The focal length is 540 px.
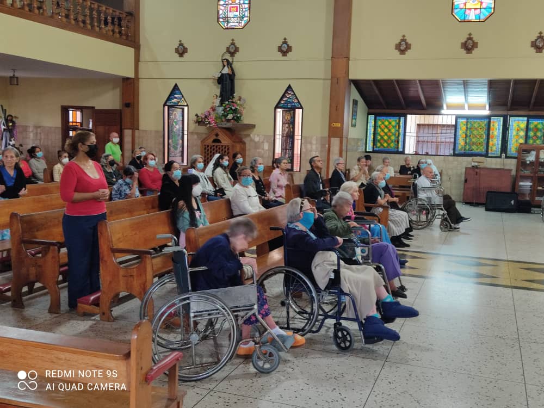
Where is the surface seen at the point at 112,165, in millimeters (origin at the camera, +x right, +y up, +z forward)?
(-2890, 694, 9727)

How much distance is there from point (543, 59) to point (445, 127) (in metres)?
3.52

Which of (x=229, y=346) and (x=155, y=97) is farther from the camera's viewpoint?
(x=155, y=97)

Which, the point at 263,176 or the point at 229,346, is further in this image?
the point at 263,176

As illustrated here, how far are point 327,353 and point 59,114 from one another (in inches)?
521

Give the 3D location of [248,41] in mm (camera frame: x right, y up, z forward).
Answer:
(-562, 3944, 13055)

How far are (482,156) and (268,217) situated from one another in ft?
34.4

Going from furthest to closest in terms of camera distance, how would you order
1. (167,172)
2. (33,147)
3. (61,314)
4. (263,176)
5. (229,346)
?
1. (263,176)
2. (33,147)
3. (167,172)
4. (61,314)
5. (229,346)

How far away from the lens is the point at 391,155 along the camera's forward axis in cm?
1491

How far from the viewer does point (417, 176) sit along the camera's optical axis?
11141 mm

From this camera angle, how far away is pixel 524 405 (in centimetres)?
320

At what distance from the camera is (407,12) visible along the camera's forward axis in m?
12.0

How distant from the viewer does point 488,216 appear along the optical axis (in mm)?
11883

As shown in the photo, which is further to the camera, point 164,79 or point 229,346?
point 164,79

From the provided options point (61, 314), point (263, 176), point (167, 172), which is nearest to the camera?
point (61, 314)

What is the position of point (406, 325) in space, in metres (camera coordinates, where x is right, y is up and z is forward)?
(1.14, -1.03, 4.54)

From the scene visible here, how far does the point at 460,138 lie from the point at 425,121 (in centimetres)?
104

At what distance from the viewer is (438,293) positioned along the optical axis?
217 inches

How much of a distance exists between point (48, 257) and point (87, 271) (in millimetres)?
338

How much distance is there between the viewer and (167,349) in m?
3.64

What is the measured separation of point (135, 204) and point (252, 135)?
301 inches

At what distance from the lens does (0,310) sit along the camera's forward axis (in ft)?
14.9

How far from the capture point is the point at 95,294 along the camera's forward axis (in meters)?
4.59
